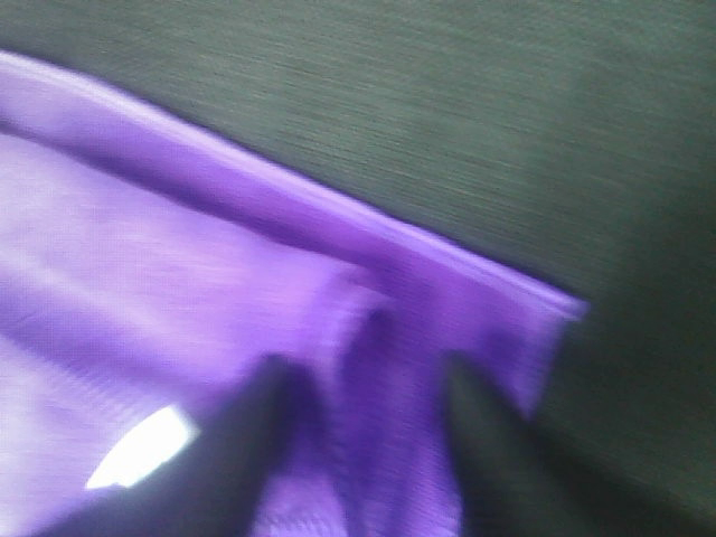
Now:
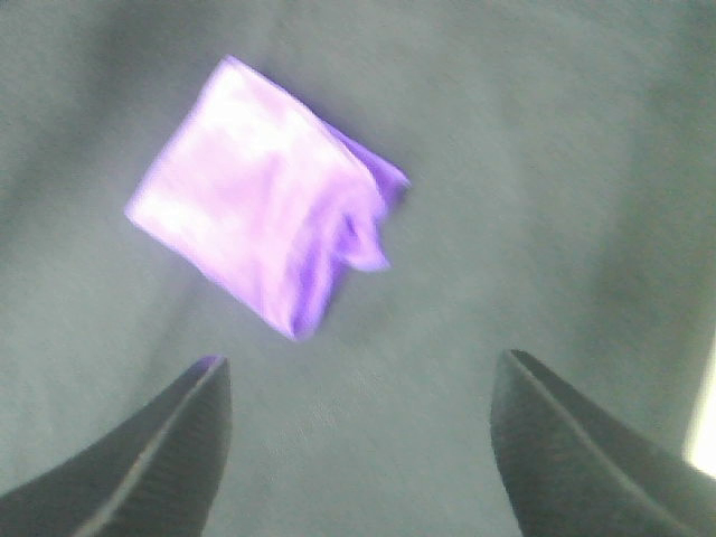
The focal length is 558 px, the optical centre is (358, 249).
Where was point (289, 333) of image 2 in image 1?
out of view
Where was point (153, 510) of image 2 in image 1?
on the gripper
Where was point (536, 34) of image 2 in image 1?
out of view
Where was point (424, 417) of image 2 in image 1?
out of view
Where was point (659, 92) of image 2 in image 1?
out of view
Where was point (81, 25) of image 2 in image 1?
out of view
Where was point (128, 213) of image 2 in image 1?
out of view
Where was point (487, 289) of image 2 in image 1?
out of view
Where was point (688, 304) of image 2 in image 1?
out of view
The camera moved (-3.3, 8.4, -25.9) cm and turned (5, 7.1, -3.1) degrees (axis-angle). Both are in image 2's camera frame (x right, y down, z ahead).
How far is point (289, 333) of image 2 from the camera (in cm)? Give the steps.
In image 1: out of view, so can't triangulate
Depth by eye ~ 40.4 cm
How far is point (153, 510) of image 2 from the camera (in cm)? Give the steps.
In image 1: it moves with the camera, so can't triangulate
Depth by eye ~ 8.1 cm
